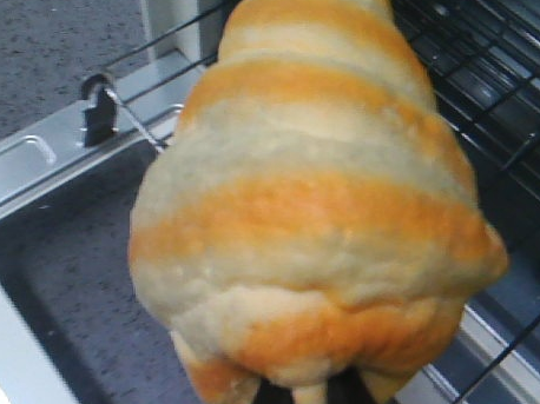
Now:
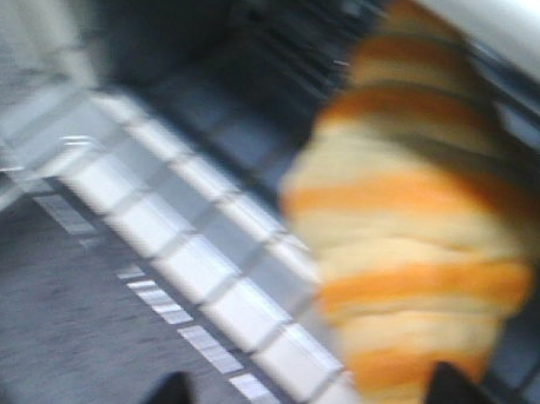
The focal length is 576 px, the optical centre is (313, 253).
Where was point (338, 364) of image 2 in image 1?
hidden
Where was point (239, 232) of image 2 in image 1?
hidden
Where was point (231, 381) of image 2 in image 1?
hidden
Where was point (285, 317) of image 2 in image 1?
hidden
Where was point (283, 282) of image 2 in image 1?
hidden
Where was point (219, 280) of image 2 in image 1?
hidden
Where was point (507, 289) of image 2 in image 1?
moved
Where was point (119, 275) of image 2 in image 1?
hidden
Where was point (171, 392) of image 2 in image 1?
on the gripper
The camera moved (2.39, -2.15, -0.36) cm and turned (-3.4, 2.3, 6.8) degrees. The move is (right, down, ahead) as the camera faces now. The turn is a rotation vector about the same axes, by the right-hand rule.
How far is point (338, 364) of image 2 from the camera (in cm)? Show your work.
Same point in image 1: hidden, so can't triangulate
Depth by eye ~ 23.1 cm
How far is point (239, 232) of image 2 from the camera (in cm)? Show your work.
Same point in image 1: hidden, so can't triangulate
Depth by eye ~ 24.6 cm
